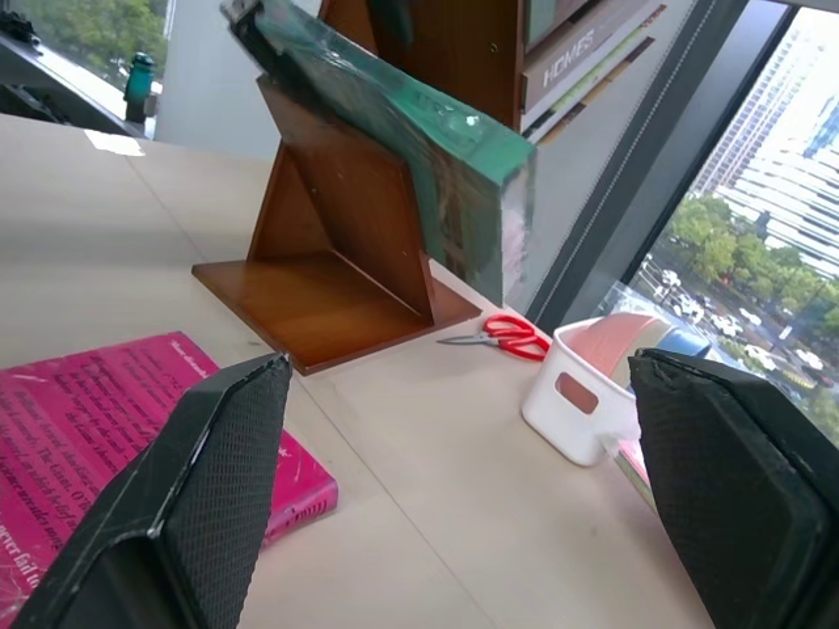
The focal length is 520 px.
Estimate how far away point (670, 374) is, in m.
0.088
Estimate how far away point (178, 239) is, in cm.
51.9
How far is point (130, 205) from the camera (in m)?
0.542
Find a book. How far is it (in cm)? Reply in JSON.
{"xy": [80, 413], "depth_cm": 26.6}
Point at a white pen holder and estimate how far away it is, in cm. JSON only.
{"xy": [578, 409], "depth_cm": 43.2}
